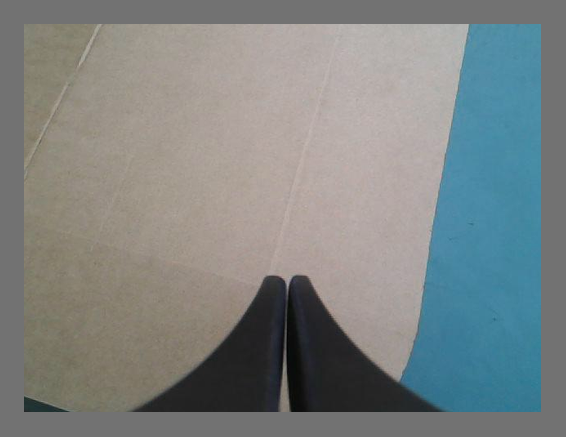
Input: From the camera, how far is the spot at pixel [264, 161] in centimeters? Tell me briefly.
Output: The spot at pixel [264, 161] sits about 29.0cm away.
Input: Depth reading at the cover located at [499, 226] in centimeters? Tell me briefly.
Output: Somewhere near 28.3cm.
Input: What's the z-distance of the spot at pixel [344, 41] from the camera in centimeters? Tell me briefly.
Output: 31.8cm.
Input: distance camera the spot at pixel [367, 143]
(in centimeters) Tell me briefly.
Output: Somewhere near 29.6cm.
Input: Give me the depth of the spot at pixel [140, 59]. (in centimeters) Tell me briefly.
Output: Estimated at 30.9cm.
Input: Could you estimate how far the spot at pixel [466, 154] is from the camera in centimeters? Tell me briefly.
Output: 29.6cm or so.
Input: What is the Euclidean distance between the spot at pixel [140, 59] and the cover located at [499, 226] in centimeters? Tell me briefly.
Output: Roughly 29.1cm in a straight line.
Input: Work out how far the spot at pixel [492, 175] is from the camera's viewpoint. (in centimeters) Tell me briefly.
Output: Roughly 29.2cm.
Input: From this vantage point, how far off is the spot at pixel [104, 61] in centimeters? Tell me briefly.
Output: It's 30.8cm away.
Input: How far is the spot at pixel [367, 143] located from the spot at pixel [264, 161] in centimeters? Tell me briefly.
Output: Around 7.8cm, point to point.
